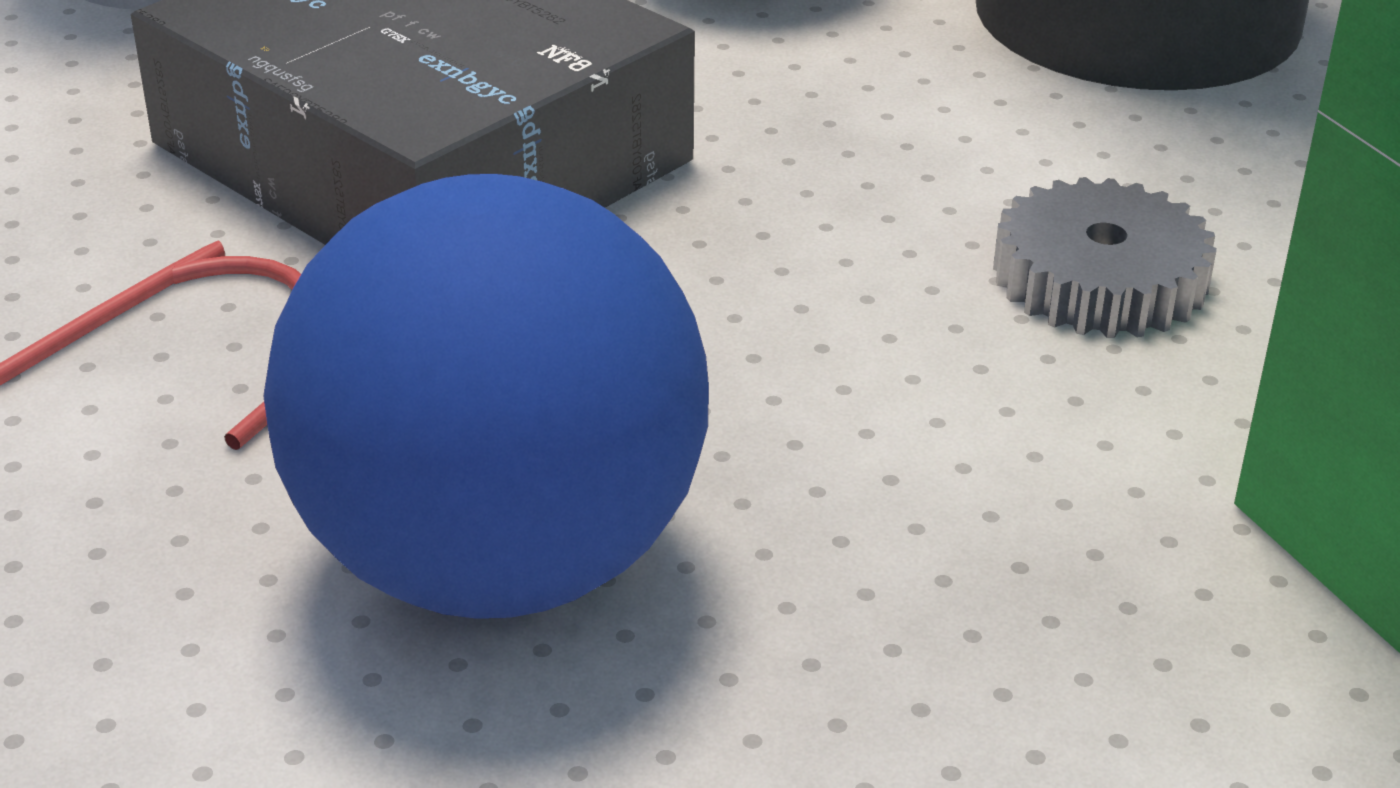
The distance from the camera to the spot at (608, 117) is 412 mm.
The box at (414, 96) sits 397 mm from the camera.
Of the gear at (1104, 257) and the ball at (486, 396), the shallower in depth is the ball.
The spot at (1276, 282) sits 406 mm from the camera.
The picture puts the spot at (598, 125) at a depth of 411 mm.
Of the spot at (1120, 452) and the spot at (1393, 748), the one farther from the camera is the spot at (1120, 452).
The spot at (998, 585) is at a depth of 336 mm.
Looking through the camera, the spot at (826, 684) is about 318 mm away.
